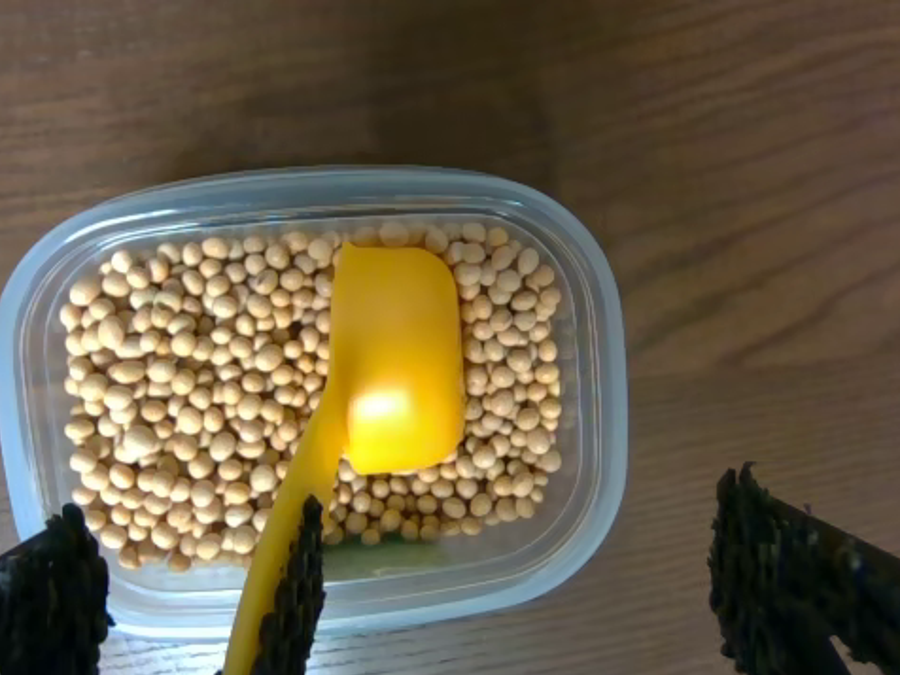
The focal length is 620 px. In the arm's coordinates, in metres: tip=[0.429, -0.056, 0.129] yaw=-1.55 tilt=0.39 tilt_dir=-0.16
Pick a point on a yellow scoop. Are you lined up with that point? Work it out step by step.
Yellow scoop: pixel (388, 413)
Going straight down, the gripper lands at: (372, 462)
Error right in the picture ≈ 0.004 m
Error up in the picture ≈ 0.013 m
Picture right, in the arm's axes = (cos(yaw), sin(yaw)) = (cos(-1.55), sin(-1.55)) = (0.021, -1.000)
Picture up, in the arm's axes = (-sin(yaw), cos(yaw)) = (1.000, 0.021)
Move = error right × picture right + error up × picture up = 0.004 × (0.021, -1.000) + 0.013 × (1.000, 0.021) = (0.013, -0.004) m
Goal = tip + move = (0.429, -0.056) + (0.013, -0.004) = (0.442, -0.060) m
Distance to move = √(0.013² + (-0.004)²) = 0.014 m
Lined up (within 0.02 m)? 0.014 < 0.02, so yes
